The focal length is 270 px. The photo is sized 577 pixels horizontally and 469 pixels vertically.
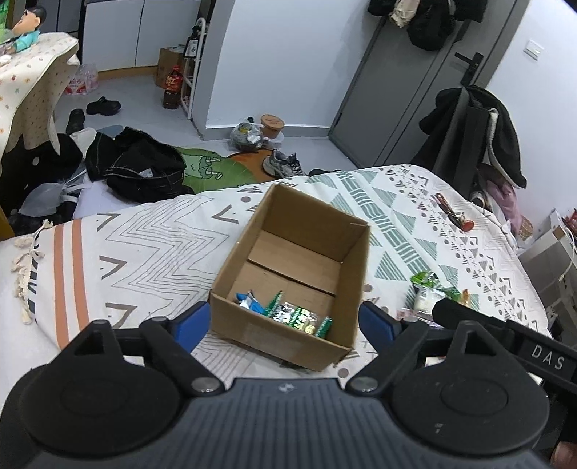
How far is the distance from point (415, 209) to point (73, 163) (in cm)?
131.3

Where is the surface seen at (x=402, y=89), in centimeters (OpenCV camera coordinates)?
(66.4, -84.3, 131.4)

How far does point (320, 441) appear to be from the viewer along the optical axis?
41 mm

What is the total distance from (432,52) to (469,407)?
1.633 meters

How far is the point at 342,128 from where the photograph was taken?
5.826 feet

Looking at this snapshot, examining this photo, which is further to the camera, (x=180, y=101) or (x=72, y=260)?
(x=180, y=101)

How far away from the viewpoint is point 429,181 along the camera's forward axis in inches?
31.36

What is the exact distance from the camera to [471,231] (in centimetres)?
69.1

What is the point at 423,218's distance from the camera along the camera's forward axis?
0.636 m

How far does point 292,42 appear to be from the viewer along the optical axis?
1167mm

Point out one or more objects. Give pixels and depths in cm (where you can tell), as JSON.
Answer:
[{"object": "green mat", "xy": [213, 168], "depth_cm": 123.3}, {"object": "blue snack packet", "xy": [248, 301]}, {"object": "open cardboard box", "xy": [356, 259]}, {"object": "patterned bedspread", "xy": [151, 233], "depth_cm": 36.5}]

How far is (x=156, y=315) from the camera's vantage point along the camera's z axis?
290mm

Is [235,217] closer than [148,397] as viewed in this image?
No

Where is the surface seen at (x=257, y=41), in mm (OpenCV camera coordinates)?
(-150, -950, 1083)

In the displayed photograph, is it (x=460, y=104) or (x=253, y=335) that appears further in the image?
(x=460, y=104)

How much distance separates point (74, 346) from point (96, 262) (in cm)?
31.7

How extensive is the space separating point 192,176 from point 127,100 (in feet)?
3.252

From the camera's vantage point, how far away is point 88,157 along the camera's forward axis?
810mm
